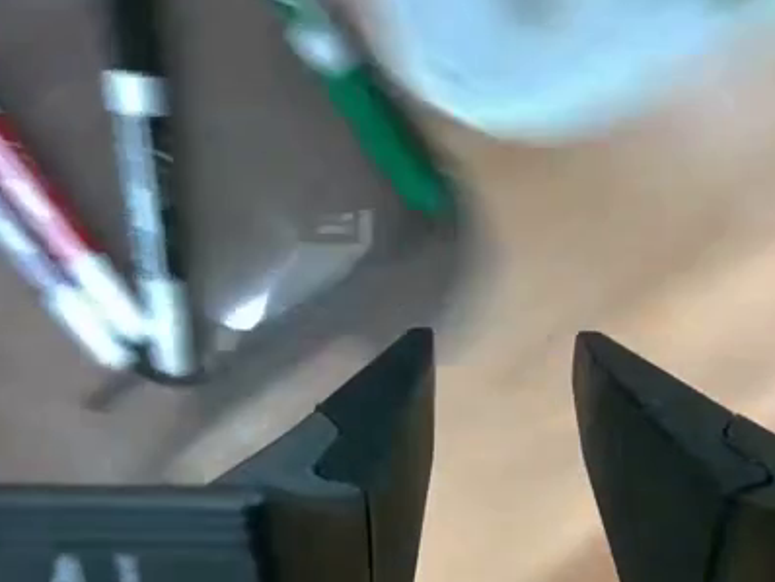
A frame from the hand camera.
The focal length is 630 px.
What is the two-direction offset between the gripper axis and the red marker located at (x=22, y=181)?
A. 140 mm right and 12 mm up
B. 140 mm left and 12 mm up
B
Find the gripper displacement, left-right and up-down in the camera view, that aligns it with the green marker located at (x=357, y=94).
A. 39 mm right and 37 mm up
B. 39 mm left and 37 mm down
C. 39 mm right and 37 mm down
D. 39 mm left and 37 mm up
D
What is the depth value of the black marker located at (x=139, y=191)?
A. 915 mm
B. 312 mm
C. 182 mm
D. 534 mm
C
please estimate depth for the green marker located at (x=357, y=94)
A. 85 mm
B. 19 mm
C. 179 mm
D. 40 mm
C
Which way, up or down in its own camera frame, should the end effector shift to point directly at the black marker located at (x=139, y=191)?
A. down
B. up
B
